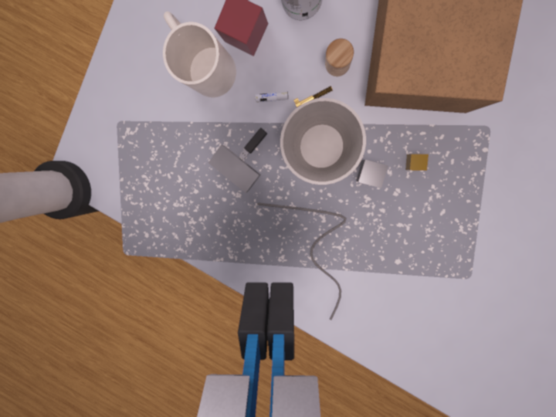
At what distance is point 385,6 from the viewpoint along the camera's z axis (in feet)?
1.063

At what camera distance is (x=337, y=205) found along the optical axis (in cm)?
43.0

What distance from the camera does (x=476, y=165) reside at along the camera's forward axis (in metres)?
0.399

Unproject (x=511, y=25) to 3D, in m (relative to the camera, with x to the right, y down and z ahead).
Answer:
(0.230, -0.180, 0.301)

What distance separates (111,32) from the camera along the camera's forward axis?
43.6 centimetres

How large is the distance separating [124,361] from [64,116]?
3.304ft

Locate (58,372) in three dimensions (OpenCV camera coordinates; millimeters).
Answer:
(-958, 715, 1335)

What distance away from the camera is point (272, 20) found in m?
0.406

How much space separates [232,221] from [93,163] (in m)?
0.235

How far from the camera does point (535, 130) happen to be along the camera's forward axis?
38.5cm

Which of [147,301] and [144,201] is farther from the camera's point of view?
[147,301]

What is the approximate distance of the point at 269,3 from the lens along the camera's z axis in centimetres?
40.3

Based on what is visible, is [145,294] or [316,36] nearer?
[316,36]

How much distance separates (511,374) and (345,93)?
0.458 metres

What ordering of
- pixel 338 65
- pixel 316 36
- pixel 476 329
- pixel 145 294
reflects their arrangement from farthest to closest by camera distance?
pixel 145 294 > pixel 476 329 > pixel 316 36 > pixel 338 65

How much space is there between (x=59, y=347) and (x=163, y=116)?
1371 millimetres

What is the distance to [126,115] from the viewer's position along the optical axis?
45.2cm
